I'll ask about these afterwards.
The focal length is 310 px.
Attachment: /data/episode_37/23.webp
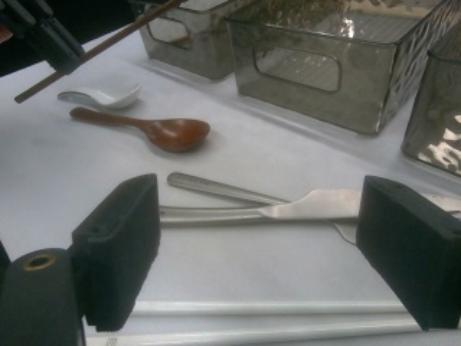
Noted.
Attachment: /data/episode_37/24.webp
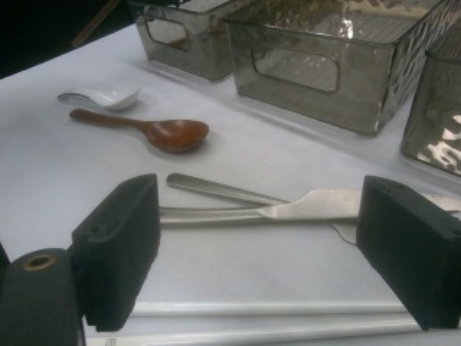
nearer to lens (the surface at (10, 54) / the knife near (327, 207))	The knife near (327, 207)
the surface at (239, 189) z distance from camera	232 millimeters
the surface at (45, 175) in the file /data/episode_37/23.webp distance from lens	281 millimeters
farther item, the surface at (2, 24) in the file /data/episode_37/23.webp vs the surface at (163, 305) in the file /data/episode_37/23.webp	The surface at (2, 24) in the file /data/episode_37/23.webp
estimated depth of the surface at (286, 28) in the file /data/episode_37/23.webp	244 millimeters
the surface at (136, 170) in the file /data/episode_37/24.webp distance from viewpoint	269 millimeters
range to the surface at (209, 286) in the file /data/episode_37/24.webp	183 millimeters
